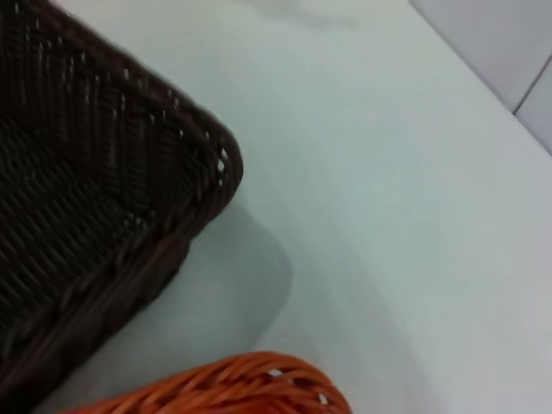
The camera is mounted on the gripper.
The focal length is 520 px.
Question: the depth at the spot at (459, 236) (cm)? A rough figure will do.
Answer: Somewhere near 40 cm.

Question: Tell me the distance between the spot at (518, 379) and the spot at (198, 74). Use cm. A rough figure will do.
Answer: It comes to 35 cm.

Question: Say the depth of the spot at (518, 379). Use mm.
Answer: Depth: 337 mm.

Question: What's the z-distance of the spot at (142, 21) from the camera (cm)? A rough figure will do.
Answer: 50 cm or so.

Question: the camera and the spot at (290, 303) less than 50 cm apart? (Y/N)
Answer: Y

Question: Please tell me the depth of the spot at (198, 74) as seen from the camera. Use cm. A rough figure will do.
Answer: 47 cm, roughly.

